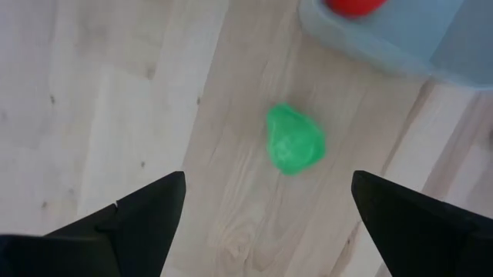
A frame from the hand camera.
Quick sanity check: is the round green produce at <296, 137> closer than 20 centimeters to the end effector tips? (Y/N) Y
